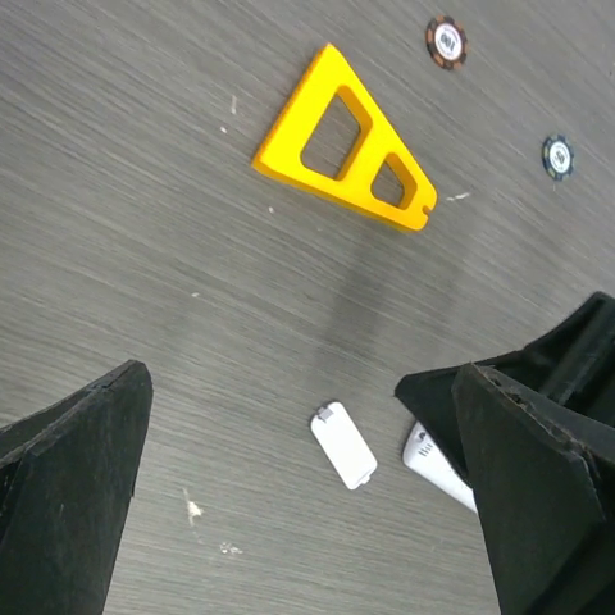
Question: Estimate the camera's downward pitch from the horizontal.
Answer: 62 degrees.

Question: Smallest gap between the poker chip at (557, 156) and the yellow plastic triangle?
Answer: 15 cm.

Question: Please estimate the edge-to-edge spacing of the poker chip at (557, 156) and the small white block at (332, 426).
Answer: 28 cm.

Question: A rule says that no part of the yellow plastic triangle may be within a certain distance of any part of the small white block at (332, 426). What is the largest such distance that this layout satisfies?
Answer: 13 cm.

